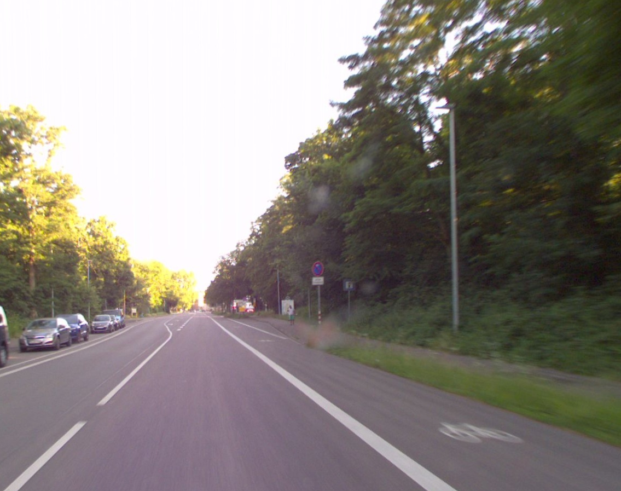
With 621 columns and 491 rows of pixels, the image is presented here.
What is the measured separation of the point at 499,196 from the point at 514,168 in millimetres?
1112

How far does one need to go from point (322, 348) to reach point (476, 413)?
494 inches

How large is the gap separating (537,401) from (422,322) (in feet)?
46.9

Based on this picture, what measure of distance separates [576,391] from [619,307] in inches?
347

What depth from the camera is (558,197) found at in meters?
21.9

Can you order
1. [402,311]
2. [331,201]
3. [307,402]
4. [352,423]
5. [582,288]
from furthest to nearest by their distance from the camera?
[331,201] > [402,311] > [582,288] > [307,402] > [352,423]

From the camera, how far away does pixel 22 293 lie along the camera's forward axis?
38.5 m

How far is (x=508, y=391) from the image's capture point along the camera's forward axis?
30.2ft

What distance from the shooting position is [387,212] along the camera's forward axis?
2935 centimetres

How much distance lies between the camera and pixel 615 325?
1383 centimetres

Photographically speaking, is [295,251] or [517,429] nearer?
[517,429]

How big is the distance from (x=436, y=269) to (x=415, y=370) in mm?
16542

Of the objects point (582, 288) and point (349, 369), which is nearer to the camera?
point (349, 369)

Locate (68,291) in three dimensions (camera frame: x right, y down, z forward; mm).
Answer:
(-25556, 4632, 51779)

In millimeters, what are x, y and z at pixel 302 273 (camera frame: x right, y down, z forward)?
(-884, 2051, 38225)

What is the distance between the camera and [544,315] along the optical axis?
1648 cm

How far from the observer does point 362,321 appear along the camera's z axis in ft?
95.0

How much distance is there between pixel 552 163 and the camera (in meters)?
20.0

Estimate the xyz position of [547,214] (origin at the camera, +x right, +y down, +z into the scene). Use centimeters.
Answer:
(744, -87, 1988)

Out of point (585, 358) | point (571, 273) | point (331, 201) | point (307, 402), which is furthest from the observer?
point (331, 201)

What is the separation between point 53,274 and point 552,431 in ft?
138

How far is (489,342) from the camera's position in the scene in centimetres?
1766

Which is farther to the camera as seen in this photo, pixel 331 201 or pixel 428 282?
pixel 331 201
